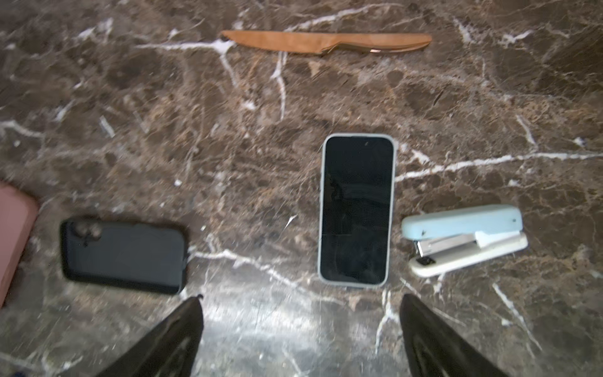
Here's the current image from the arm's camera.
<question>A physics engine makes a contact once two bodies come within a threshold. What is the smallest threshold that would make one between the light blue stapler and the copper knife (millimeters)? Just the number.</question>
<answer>154</answer>
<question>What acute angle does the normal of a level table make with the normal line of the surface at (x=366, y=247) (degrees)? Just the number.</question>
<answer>2</answer>
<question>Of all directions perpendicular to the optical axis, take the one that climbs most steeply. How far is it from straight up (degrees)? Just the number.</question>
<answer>85</answer>
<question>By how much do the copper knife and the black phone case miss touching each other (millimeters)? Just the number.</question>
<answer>206</answer>
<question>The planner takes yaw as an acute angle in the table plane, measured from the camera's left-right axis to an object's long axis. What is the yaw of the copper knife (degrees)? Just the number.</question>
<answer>4</answer>
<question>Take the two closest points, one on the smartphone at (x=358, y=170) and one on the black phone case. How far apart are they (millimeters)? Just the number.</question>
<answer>154</answer>
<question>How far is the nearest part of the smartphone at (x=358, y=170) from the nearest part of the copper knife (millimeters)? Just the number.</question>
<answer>80</answer>
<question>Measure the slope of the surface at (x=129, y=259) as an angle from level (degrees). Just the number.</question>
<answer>1</answer>
